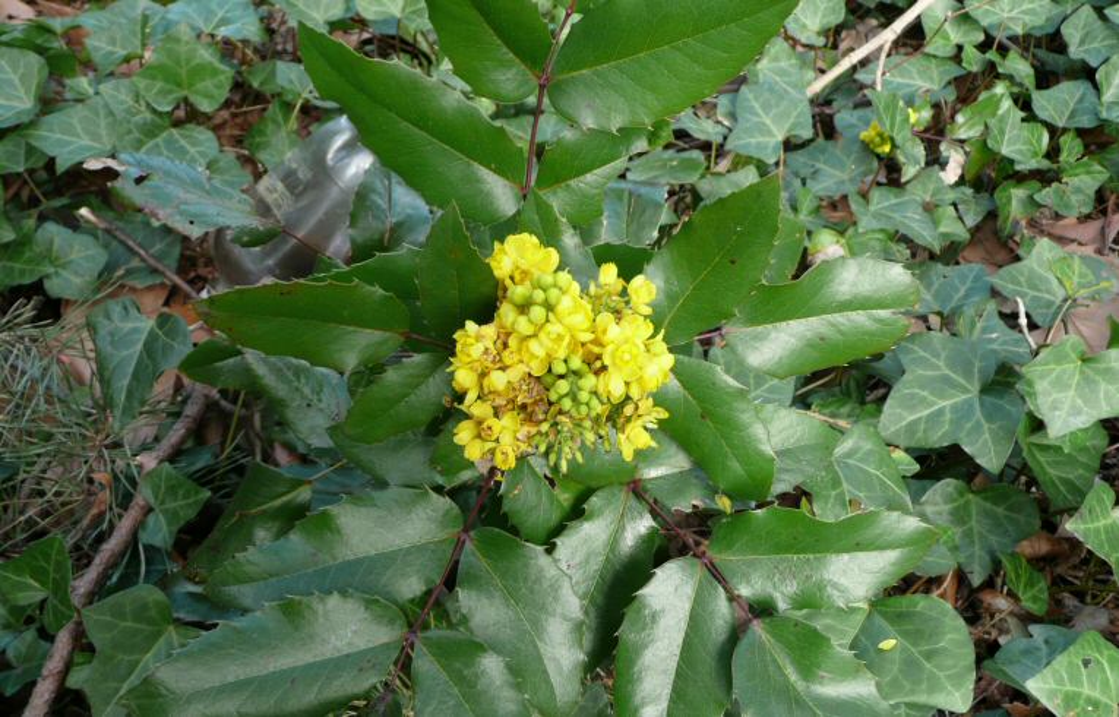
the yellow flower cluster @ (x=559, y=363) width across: 64 mm
